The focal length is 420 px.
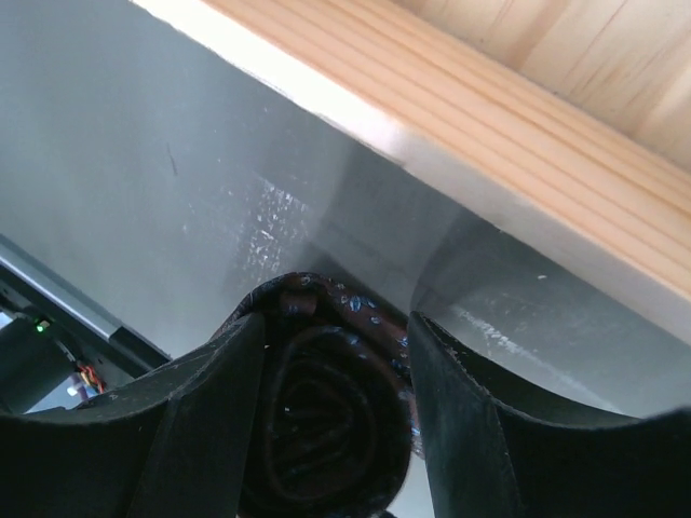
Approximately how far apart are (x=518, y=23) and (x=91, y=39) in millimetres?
144

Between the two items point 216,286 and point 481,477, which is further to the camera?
point 216,286

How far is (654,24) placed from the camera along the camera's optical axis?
3.02 inches

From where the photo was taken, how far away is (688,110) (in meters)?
0.08

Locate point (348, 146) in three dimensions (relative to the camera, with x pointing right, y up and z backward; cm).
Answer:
(0.1, 3.5, -12.6)

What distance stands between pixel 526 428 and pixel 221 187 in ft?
0.46

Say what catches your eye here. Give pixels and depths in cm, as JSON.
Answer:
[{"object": "wooden tray", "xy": [519, 120], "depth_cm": 7.5}]

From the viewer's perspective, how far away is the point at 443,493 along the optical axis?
0.322 feet

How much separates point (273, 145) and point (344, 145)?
0.03 meters

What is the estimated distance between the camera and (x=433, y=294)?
0.14 m

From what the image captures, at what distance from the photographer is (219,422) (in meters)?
0.09

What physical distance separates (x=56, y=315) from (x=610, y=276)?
37.5cm

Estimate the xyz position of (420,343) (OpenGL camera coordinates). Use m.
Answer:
(0.022, -0.024, -0.125)

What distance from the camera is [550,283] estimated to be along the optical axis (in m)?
0.12

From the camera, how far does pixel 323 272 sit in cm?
16.4

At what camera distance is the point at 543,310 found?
5.03 inches

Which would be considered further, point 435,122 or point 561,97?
point 561,97

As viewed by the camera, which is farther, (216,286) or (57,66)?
(216,286)
